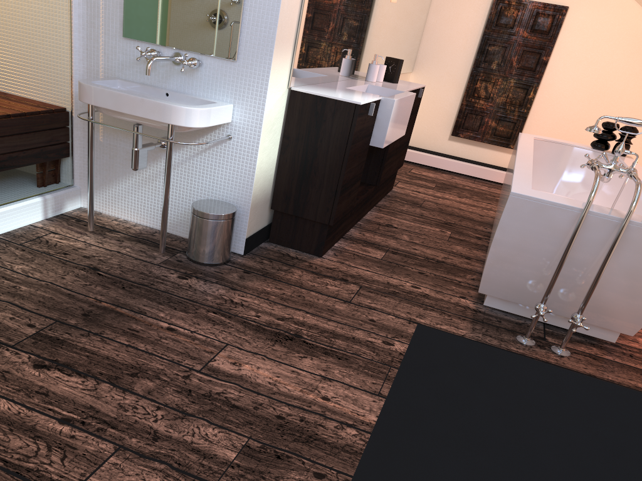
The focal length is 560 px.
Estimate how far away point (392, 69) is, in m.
3.879
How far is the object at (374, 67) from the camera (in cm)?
369.9
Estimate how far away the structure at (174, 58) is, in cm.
249.0
